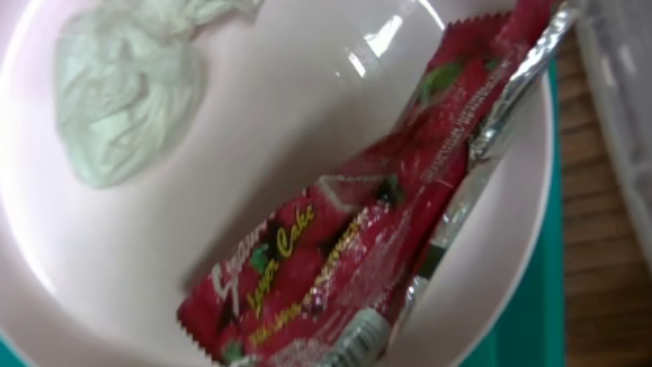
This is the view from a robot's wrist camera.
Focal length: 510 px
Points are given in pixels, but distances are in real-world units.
How long would a straight line from pixel (326, 212) to pixel (259, 270) be?
Answer:
2.9 centimeters
Work out how far pixel (228, 44) is from the camera's viewpoint.
Answer:
15.6 centimeters
does the camera sit more than 39 centimeters from pixel (88, 342)
Answer:
Nope
What's the straight distance from pixel (168, 137) over to pixel (228, 44)?
Answer:
3.5 centimeters
If I'm looking through this camera, how far away is pixel (596, 283)?
Answer:
17.6 centimeters
What's the distance to pixel (326, 212) from the camera position?
Answer:
13.8 centimeters
Pixel (259, 270) and pixel (629, 322): which is further from the camera?
Answer:
Pixel (629, 322)
